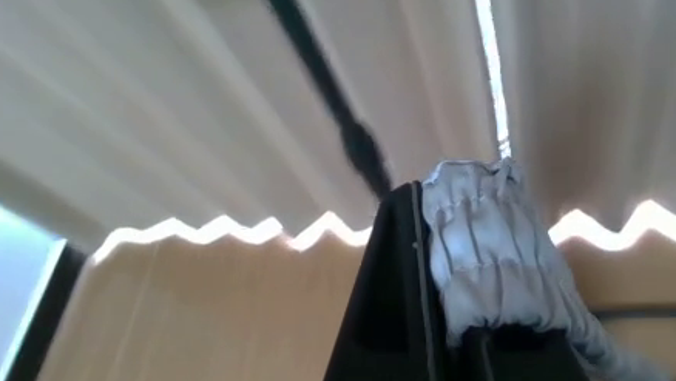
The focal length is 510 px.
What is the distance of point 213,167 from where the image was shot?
1171 millimetres

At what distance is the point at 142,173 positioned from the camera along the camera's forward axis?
1.29m

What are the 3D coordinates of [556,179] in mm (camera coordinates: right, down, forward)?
(444, -23, 984)

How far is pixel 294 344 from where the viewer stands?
4.278ft

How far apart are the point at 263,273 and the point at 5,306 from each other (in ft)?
2.44

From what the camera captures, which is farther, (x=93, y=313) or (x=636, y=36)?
(x=93, y=313)

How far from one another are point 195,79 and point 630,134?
767 millimetres

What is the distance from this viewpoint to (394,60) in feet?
2.61

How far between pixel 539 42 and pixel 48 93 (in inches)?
35.74

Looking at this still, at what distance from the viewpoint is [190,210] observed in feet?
4.74

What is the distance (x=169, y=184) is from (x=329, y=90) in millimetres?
1007

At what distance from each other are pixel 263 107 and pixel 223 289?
0.71 meters

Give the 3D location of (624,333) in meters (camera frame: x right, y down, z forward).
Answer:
(0.618, 0.310, 1.005)

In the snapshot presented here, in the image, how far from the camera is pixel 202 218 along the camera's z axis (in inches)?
57.93

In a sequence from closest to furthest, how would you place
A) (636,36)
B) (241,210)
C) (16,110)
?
(636,36) < (16,110) < (241,210)

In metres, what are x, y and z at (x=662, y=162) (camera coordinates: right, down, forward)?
(0.602, -0.053, 0.873)

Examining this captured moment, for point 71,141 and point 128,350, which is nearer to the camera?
point 71,141

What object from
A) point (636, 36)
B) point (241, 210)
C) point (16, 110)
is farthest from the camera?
point (241, 210)

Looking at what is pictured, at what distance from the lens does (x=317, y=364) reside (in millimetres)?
1247

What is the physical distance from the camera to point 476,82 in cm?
77.2

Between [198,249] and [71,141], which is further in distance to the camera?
[198,249]

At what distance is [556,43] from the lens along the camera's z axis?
2.313ft

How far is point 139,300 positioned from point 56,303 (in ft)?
0.94
